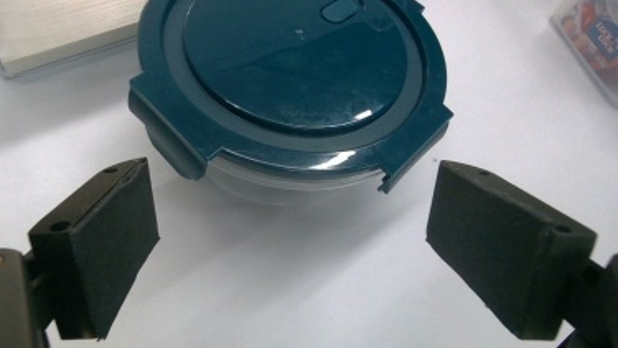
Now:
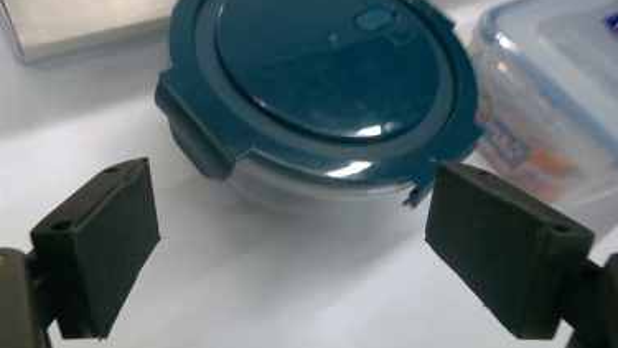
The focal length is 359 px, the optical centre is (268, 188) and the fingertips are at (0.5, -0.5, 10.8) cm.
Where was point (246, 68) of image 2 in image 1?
[214, 69]
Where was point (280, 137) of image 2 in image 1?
[251, 134]
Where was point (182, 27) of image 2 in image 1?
[150, 32]
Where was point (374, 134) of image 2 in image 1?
[343, 124]
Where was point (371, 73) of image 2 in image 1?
[339, 64]
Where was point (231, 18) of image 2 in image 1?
[198, 20]
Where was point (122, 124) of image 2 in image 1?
[107, 130]
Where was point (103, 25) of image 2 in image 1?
[80, 35]
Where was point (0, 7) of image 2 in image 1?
out of view
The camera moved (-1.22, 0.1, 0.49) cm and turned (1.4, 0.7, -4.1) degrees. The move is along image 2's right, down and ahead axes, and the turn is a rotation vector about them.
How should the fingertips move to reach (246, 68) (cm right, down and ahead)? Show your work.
Same point in image 1: (214, 69)
Lens distortion: small
Without the rotation = (214, 69) rotated by (-1.4, -0.7, 4.1) degrees = (218, 75)
Disparity in x = 218 - 246 = -28 px
Pixels from centre = 218 - 268 = -50 px
Depth = (focal length * move right - pixels from centre * move ahead) / disparity = (359 * (-1.22) - (-50) * 0.49) / (-28) = (-437.98 - (-24.5)) / (-28) = -413.48 / (-28) = 14.8 cm
Right of the camera = (x - centre x) * depth / focal length = (246 - 268) * 14.8 / 359 = -0.9 cm
Down from the camera = (y - centre y) * depth / focal length = (68 - 188) * 14.8 / 359 = -4.9 cm
From the fingertips = (right, down, depth) - fingertips = (-0.9, -4.9, 14.8) - (0.5, -0.5, 10.8) = (-1.4, -4.4, 4.0) cm
Is that point where the fingertips would close? no
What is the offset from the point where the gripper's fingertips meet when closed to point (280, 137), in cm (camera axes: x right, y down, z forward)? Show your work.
Same point in image 1: (251, 134)
Lens distortion: small
Without the rotation = (251, 134) rotated by (-1.4, -0.7, 4.1) degrees = (250, 142)
Disparity in x = 250 - 280 = -30 px
Pixels from centre = 250 - 268 = -18 px
Depth = (focal length * move right - pixels from centre * move ahead) / disparity = (359 * (-1.22) - (-18) * 0.49) / (-30) = (-437.98 - (-8.82)) / (-30) = -429.16 / (-30) = 14.3 cm
Right of the camera = (x - centre x) * depth / focal length = (280 - 268) * 14.3 / 359 = 0.5 cm
Down from the camera = (y - centre y) * depth / focal length = (137 - 188) * 14.3 / 359 = -2.0 cm
From the fingertips = (right, down, depth) - fingertips = (0.5, -2.0, 14.3) - (0.5, -0.5, 10.8) = (0.0, -1.5, 3.5) cm
Is that point where the fingertips would close? no
